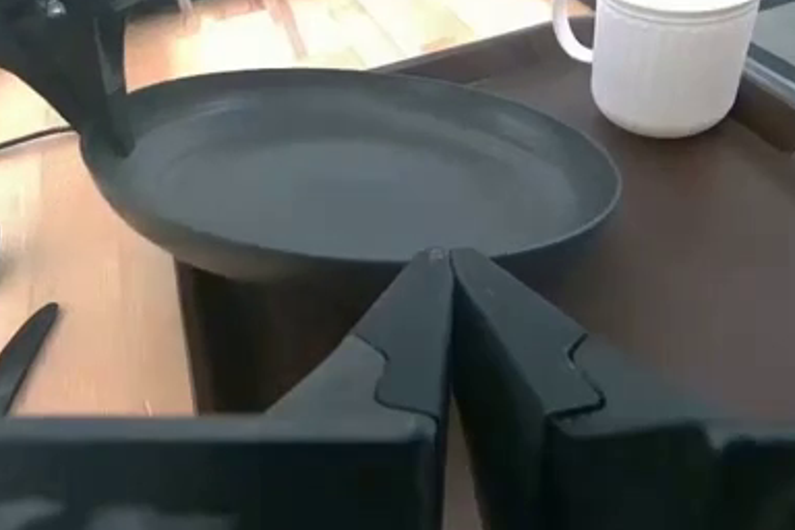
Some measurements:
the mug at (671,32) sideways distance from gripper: Right by 0.139 m.
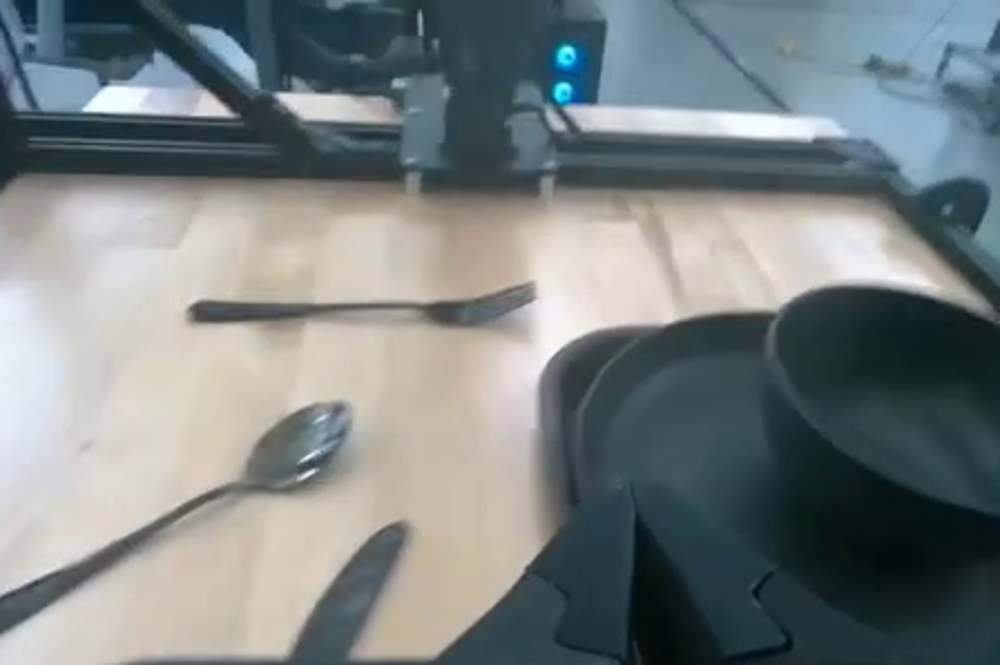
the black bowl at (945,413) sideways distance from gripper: Right by 0.179 m.
